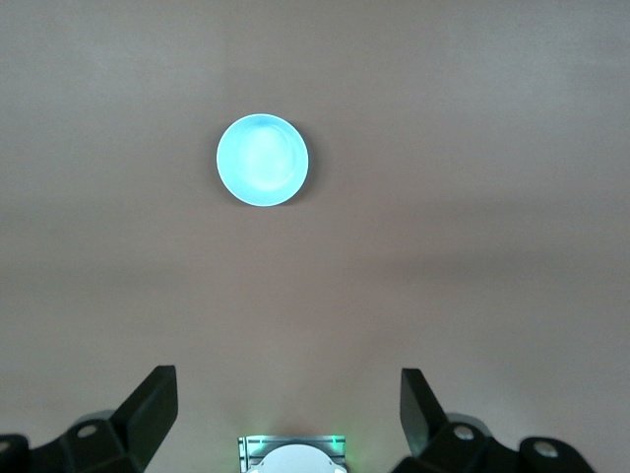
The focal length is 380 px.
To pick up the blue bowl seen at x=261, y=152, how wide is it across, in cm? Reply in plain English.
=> Width-wise, the blue bowl seen at x=261, y=152 comes in at 12.2 cm.
